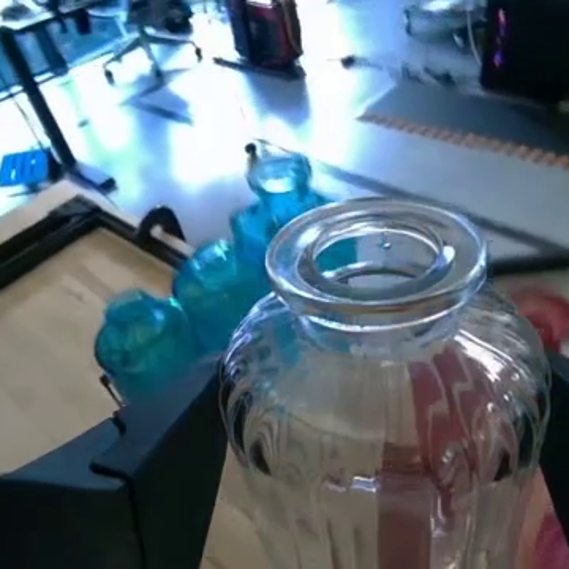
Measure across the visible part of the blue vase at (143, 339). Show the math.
Physical span ≈ 5.9 cm
Edge pixels: (101, 368), (183, 313)
Span in the image = √((183 − 101)² + (368 − 313)²) = 99 px
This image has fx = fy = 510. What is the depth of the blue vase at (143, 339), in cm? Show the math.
Distance from the camera = focal length × physical span / span in the image = 510 × 5.9 / 99 = 30.4 cm
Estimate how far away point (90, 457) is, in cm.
6.2
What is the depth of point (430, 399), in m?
0.079
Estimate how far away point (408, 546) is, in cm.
8.2
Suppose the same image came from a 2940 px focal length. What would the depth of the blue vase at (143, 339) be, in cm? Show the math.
Distance from the camera = focal length × physical span / span in the image = 2940 × 5.9 / 99 = 175.2 cm
